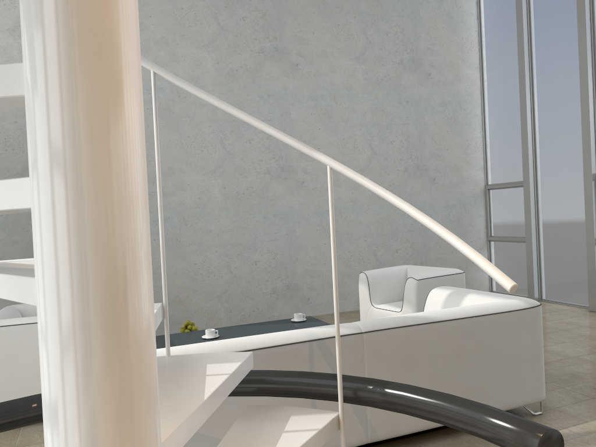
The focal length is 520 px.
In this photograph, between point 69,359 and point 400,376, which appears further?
point 400,376

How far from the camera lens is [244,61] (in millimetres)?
6321

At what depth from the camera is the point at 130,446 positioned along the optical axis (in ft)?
2.90

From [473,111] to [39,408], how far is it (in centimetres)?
720

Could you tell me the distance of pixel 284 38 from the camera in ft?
21.4

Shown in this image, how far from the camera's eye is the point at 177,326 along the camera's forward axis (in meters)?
6.00

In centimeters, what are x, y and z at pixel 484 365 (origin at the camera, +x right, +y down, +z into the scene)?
(108, 82, 299)

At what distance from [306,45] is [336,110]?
91 centimetres

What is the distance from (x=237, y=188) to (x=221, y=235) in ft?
1.97

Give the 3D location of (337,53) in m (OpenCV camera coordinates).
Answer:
(0.52, -2.24, 6.81)

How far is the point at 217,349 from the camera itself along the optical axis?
2417 millimetres

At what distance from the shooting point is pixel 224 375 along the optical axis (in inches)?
65.5

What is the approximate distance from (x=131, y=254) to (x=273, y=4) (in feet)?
20.5

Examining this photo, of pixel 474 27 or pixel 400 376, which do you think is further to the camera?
pixel 474 27

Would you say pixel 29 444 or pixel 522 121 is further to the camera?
pixel 522 121

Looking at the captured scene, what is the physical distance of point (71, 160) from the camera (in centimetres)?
85

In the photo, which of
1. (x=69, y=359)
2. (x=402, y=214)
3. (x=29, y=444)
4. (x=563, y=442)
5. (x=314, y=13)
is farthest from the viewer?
(x=402, y=214)

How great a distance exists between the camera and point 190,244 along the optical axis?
606 cm

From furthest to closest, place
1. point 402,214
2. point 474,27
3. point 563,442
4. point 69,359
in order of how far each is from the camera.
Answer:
point 474,27 → point 402,214 → point 563,442 → point 69,359

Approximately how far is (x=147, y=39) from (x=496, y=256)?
5619mm

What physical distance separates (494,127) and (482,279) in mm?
2251

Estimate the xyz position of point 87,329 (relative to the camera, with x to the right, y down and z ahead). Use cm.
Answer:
(-35, 18, 85)

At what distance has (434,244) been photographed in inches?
291
